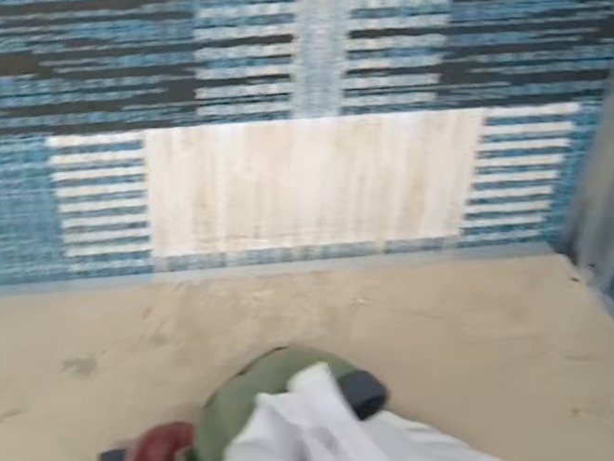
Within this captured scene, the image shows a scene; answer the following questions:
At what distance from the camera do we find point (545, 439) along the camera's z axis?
41.4cm

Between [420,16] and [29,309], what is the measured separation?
13.30 inches

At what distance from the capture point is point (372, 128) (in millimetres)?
484

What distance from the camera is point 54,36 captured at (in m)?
0.386

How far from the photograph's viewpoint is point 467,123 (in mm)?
499

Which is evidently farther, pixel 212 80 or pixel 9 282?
pixel 9 282

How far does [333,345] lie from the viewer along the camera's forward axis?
17.69 inches

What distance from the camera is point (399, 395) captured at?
42.6cm

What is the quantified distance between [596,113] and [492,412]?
232 millimetres

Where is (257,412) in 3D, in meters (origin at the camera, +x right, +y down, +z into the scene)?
(-0.027, 0.083, 0.321)

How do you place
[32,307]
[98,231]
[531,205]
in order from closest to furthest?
[32,307], [98,231], [531,205]

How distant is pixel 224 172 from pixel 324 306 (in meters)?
0.118

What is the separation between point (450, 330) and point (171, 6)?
0.282 m

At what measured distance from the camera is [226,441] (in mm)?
328

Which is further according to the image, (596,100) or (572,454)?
(596,100)

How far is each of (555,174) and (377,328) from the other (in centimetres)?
19.7

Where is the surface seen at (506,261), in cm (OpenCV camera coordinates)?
(14.7, 2.0, 52.9)

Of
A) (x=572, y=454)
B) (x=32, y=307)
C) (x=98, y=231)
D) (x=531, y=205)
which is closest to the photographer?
(x=572, y=454)

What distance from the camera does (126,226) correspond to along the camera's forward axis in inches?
19.09

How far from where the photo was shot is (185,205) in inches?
19.09

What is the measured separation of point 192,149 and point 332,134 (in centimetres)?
10.4

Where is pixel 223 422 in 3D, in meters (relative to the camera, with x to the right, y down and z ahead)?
(-0.047, 0.095, 0.343)
